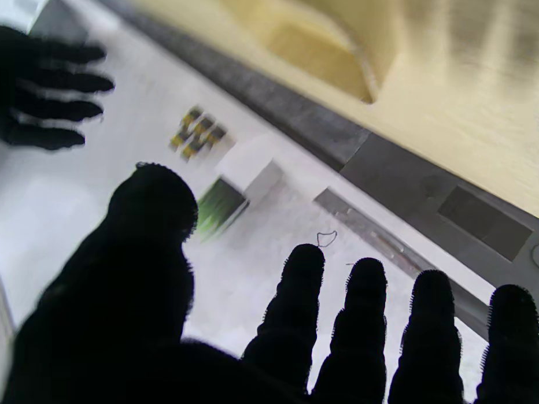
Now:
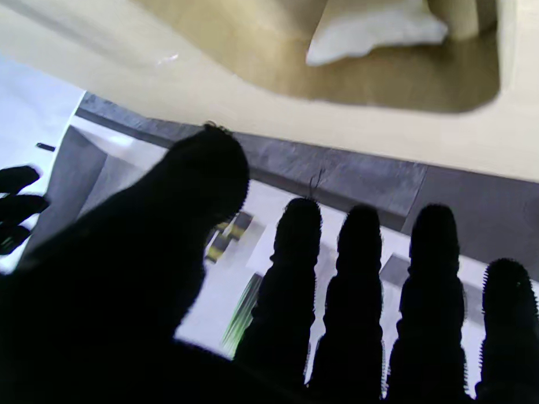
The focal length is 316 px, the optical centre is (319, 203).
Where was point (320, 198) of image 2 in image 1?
[286, 132]
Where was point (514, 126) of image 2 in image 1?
[419, 122]
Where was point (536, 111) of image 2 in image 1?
[428, 117]
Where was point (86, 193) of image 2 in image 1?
hidden
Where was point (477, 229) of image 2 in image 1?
[388, 185]
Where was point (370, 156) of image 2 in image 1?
[334, 112]
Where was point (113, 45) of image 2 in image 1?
out of view
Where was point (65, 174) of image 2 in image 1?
hidden
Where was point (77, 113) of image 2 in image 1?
out of view
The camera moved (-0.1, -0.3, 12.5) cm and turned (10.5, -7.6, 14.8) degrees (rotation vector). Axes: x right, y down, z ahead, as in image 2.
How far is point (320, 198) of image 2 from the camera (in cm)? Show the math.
In image 1: (286, 132)
Lens distortion: small
Without the rotation = (286, 132) rotated by (-10.5, 7.6, -14.8) degrees = (319, 196)
Disparity in y = 196 - 198 = -2 px, too small to triangulate
Depth by eye ≈ 44.5 cm
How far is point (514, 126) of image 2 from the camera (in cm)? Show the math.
In image 1: (419, 122)
Lens distortion: small
Without the rotation = (419, 122) rotated by (-10.5, 7.6, -14.8) degrees = (445, 150)
Disparity in x = 445 - 514 = -69 px
Pixels from centre = 445 - 319 = 126 px
Depth = (focal length × move right - pixels from centre × move ahead) / disparity = (316 × (-0.1) - 126 × 12.5) / (-69) = (-31.6 - 1575) / (-69) = -1606.6 / (-69) = 23.3 cm
